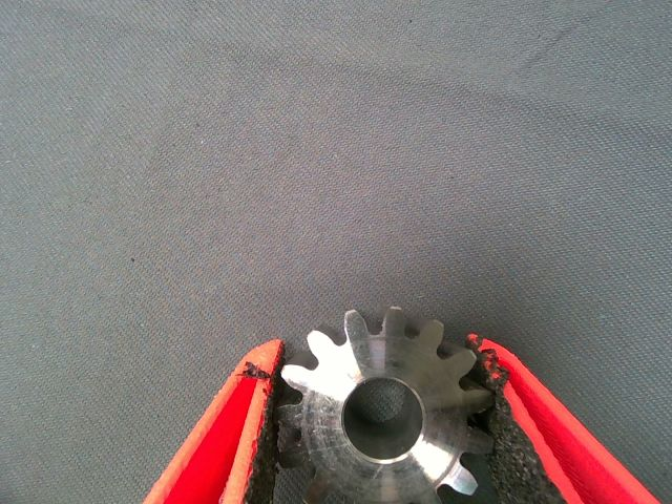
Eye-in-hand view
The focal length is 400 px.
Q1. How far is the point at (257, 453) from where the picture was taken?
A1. 67 mm

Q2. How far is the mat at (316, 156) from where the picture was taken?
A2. 107 mm

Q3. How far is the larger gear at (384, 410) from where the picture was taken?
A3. 84 mm

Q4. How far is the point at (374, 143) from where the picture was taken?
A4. 107 mm

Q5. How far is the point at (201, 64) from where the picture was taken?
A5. 109 mm

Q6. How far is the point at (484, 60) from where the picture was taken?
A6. 110 mm

